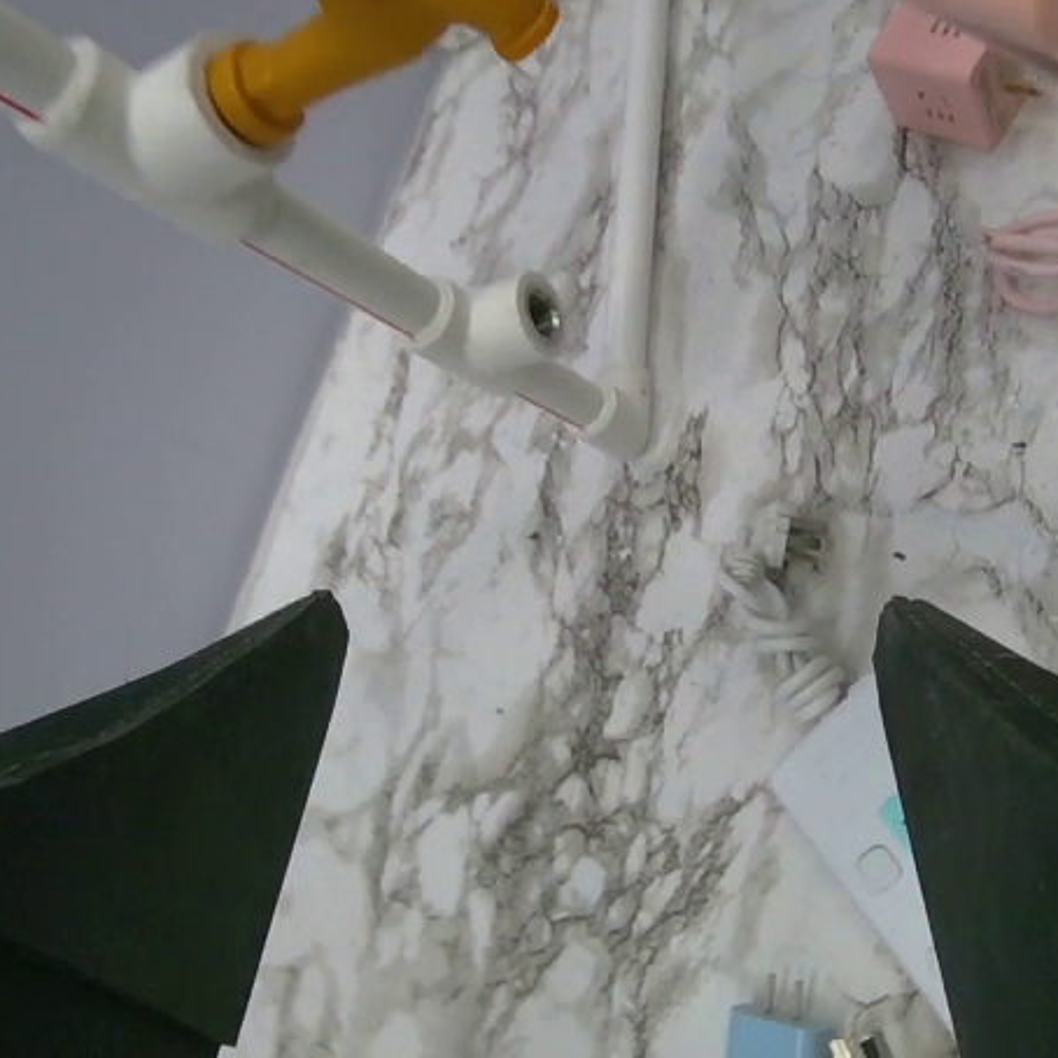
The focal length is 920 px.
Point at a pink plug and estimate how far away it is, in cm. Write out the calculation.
Location: (949, 85)
Edges: (875, 45), (1010, 123)
Size in pixels = sqrt((1010 - 875)**2 + (123 - 45)**2) = 156 px
Actual size ~ 7.8 cm
Depth = focal length * actual size / size in pixels = 920 * 7.8 / 156 = 46.0 cm
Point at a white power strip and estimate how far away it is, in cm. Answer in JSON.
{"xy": [835, 784], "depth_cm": 38.7}
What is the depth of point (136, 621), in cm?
61.9
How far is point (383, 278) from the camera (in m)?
0.349
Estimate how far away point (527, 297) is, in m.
0.383
